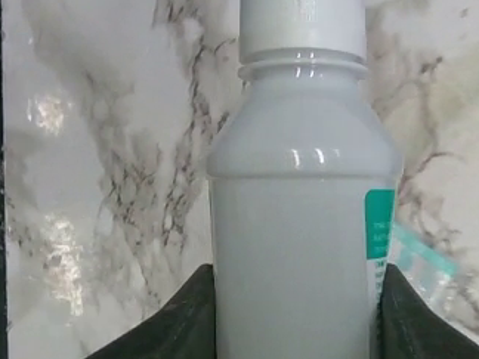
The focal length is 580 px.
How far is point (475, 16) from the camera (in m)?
0.324
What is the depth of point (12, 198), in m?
0.264
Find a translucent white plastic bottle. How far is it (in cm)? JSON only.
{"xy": [305, 167], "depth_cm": 11.7}
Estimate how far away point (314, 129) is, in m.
0.119
